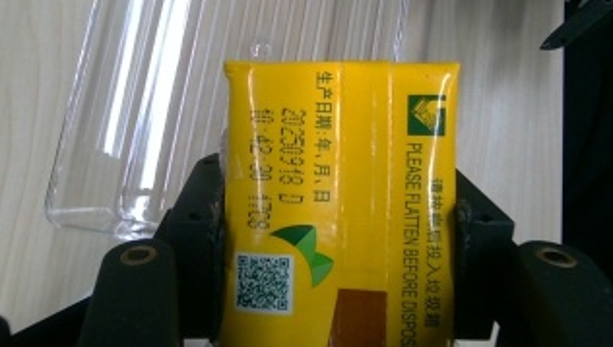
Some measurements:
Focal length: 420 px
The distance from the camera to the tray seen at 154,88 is 11 inches.
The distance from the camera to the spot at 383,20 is 11 inches.
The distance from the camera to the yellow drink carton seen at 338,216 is 3 inches.
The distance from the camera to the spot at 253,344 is 3 inches.
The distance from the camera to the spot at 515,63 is 11 inches.
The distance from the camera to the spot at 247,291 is 3 inches.
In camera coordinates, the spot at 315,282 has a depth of 3 inches.
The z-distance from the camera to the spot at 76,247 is 11 inches.
